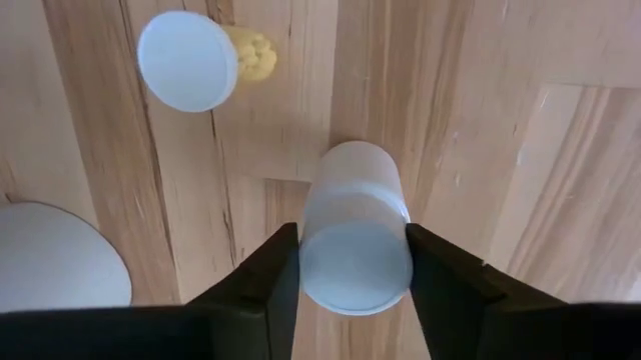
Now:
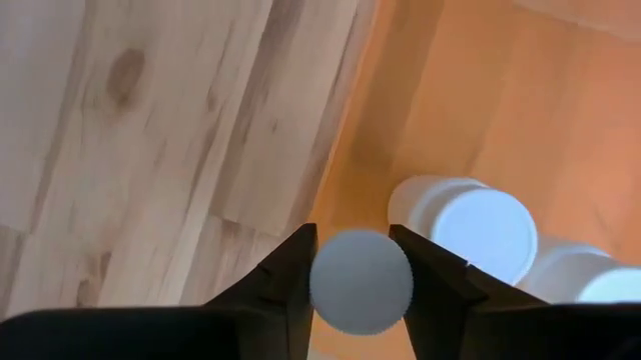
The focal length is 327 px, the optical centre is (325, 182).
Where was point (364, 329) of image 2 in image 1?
moved
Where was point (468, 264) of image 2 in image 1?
on the gripper
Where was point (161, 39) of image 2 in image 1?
out of view
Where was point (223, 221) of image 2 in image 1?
out of view
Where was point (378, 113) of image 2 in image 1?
out of view
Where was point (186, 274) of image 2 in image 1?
out of view
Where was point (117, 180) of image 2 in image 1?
out of view
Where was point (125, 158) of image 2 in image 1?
out of view
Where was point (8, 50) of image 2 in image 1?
out of view
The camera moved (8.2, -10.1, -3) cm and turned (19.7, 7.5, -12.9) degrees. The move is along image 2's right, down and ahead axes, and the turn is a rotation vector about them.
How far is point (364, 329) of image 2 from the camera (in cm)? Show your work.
In image 1: it moved, so can't triangulate
Depth by eye ≈ 7.8 cm
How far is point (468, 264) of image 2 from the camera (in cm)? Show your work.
In image 1: it moves with the camera, so can't triangulate
Depth by eye ≈ 7.5 cm
